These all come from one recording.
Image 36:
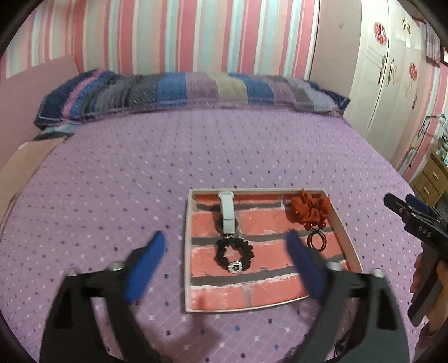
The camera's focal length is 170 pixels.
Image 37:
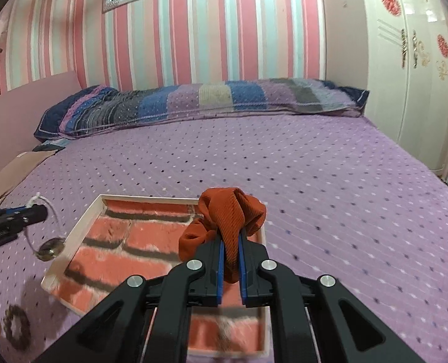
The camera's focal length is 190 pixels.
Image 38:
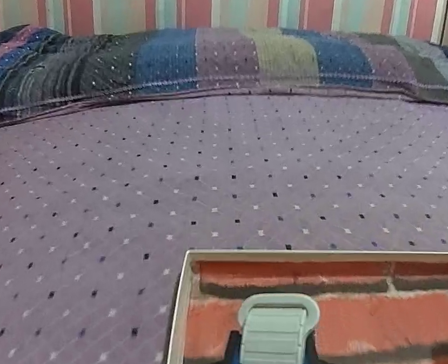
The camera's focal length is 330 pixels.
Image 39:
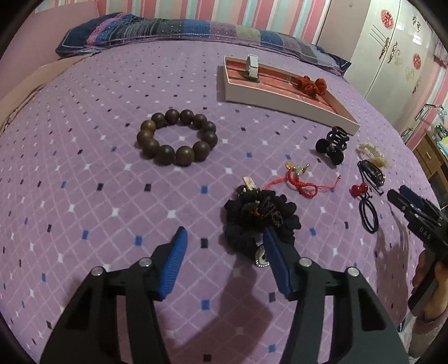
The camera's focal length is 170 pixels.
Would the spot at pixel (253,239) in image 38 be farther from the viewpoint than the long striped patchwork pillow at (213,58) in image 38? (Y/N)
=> N
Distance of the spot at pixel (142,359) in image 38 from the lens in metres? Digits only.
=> 0.248
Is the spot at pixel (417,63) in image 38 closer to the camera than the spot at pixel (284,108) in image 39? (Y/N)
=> N
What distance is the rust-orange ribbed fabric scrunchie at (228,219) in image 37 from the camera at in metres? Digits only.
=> 0.101
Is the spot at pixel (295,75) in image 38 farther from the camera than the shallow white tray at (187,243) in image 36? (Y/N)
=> Y
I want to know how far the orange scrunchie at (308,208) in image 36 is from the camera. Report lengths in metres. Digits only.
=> 0.336
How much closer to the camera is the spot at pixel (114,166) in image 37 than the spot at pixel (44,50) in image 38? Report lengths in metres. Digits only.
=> 0.580
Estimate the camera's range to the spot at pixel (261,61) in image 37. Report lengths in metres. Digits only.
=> 1.277
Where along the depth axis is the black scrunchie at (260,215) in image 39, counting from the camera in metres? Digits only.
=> 0.125
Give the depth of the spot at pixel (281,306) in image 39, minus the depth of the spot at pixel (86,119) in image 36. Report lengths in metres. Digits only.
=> -0.605
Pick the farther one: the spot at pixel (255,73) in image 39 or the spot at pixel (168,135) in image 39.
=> spot at pixel (255,73) in image 39
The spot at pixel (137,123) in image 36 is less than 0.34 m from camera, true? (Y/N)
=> N
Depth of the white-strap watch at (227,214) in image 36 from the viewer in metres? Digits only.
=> 0.316
